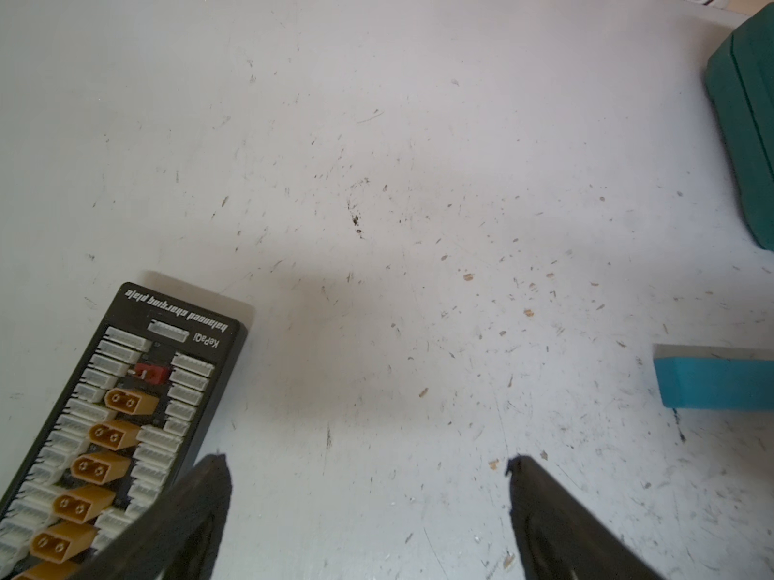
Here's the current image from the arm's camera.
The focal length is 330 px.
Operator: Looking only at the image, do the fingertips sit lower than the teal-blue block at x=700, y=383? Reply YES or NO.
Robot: YES
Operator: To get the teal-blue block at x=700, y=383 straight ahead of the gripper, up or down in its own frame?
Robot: down
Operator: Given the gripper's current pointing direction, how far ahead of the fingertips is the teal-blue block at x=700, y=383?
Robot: 9.2 centimeters
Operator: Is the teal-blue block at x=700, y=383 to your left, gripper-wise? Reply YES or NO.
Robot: NO
